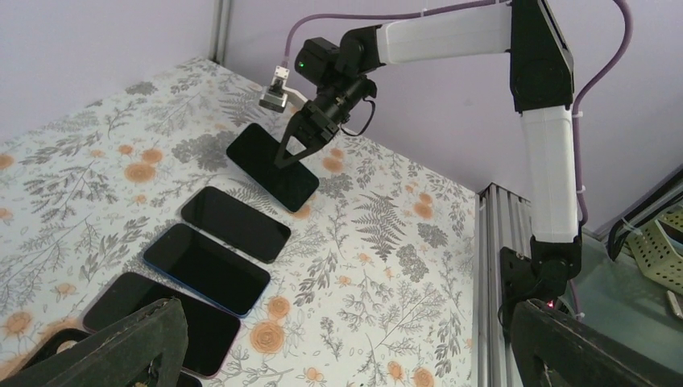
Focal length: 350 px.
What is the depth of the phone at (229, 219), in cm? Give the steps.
Actual span ≈ 14.8 cm
Endpoints: (191, 199), (282, 248)
Span in the image = √((282 - 191)² + (248 - 199)²) = 103 px
Distance = focal length · actual span / span in the image = 350 · 14.8 / 103 = 50.3 cm
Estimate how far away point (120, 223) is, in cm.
44.2
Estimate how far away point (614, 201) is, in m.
0.770
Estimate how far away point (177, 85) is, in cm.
68.5
